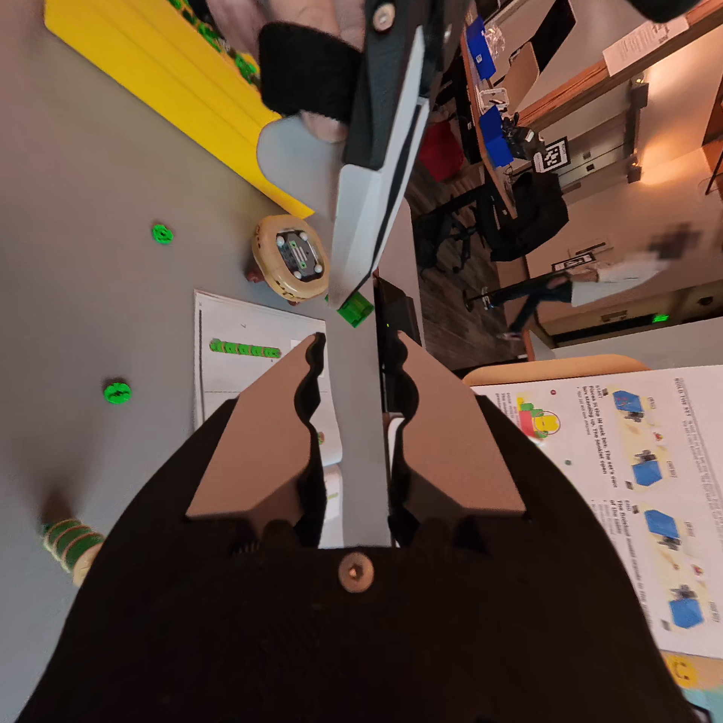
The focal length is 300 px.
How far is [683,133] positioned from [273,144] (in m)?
8.09

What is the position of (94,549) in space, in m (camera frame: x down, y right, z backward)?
(0.083, -0.118, -0.134)

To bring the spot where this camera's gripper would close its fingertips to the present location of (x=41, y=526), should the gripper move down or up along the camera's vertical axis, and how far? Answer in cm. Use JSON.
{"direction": "down", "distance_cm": 11.8}

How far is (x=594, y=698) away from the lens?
38 mm

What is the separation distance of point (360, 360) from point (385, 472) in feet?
0.58

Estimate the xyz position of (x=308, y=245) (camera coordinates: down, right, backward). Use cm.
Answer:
(-14.2, -6.5, -37.2)

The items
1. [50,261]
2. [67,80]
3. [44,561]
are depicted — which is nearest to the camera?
[44,561]

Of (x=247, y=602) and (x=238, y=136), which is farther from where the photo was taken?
(x=238, y=136)

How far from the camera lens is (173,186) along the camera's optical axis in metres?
0.30

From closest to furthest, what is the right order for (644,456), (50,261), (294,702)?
(294,702)
(50,261)
(644,456)

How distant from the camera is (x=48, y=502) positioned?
19.6cm

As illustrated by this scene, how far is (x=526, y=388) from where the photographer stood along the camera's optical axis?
404mm

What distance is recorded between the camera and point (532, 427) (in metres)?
0.39

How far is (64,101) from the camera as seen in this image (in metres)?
0.25

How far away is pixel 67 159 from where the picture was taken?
241mm

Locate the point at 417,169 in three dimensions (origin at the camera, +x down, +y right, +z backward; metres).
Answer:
(-1.818, 0.533, -2.874)

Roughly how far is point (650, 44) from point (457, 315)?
2.35 meters

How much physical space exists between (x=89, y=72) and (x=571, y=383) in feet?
1.94

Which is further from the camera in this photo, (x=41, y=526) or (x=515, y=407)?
(x=515, y=407)

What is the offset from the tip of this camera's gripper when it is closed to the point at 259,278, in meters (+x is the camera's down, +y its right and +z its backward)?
(-0.080, -0.113, -0.189)

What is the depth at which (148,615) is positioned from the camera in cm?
4.6

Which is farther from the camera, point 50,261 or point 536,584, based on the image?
point 50,261

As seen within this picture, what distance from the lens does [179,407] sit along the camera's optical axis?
0.874 ft

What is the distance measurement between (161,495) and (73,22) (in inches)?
15.39

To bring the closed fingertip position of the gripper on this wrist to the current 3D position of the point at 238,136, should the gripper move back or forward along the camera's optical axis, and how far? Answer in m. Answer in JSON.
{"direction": "forward", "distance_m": 0.166}

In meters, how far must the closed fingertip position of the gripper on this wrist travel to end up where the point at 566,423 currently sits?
0.35

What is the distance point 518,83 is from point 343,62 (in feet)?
8.41
